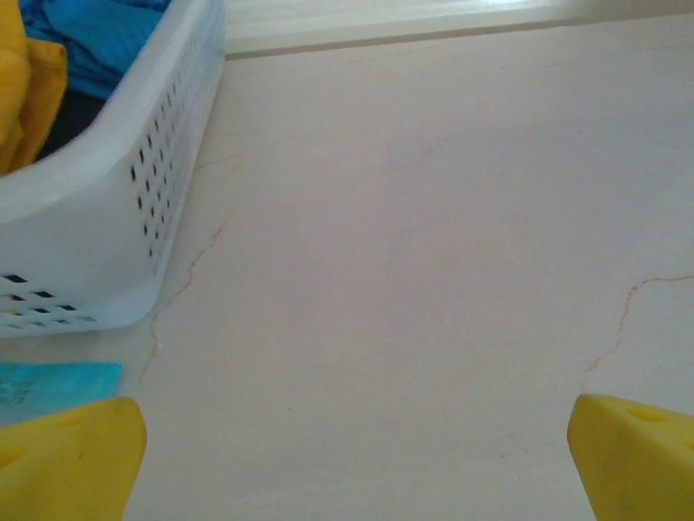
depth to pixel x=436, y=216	23.4 centimeters.
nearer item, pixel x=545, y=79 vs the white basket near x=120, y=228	The white basket near x=120, y=228.
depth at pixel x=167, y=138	18.6 centimeters.
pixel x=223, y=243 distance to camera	23.0 centimeters.
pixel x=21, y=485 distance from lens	6.3 centimeters.
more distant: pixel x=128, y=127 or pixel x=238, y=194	Pixel x=238, y=194.
